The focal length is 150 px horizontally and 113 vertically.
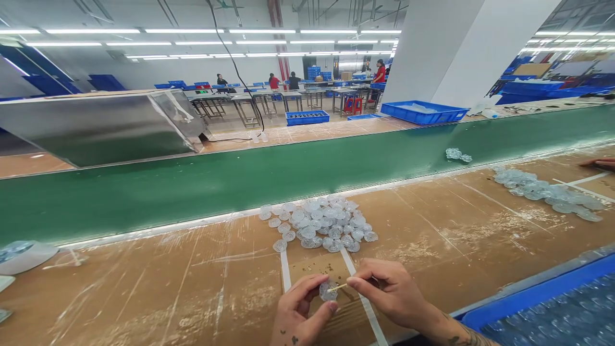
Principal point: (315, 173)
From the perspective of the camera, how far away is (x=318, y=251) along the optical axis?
1.291 feet

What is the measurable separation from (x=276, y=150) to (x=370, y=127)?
77.6 cm

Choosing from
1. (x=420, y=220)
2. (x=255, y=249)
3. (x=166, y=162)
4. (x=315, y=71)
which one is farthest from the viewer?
(x=315, y=71)

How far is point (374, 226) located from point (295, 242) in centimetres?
23.9

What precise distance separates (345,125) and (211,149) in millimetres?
1034

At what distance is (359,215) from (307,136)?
33.38 inches

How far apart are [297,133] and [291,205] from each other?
2.773ft

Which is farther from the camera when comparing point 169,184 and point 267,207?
point 169,184

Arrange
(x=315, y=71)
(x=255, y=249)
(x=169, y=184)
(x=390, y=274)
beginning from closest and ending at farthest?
(x=390, y=274) < (x=255, y=249) < (x=169, y=184) < (x=315, y=71)

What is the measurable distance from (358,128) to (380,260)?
46.15 inches

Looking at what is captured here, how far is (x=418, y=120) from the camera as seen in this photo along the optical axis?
1.250m

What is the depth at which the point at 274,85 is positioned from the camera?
5629 mm

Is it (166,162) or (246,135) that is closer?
(166,162)

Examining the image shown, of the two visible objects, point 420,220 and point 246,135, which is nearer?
point 420,220

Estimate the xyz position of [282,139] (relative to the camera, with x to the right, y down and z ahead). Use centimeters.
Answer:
(-23.0, -31.4, 104.6)

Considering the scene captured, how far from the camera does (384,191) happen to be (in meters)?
0.576

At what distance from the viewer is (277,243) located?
0.402 meters

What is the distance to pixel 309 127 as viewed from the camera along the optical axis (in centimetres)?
124.8

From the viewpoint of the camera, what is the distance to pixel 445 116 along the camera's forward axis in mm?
1215

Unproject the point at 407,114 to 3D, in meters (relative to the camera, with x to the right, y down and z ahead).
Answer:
(0.800, -0.696, 1.318)

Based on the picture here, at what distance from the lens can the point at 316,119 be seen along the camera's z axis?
2071 millimetres

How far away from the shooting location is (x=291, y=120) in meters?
2.049

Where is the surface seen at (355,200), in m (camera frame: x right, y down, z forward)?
(0.139, 0.126, 0.533)
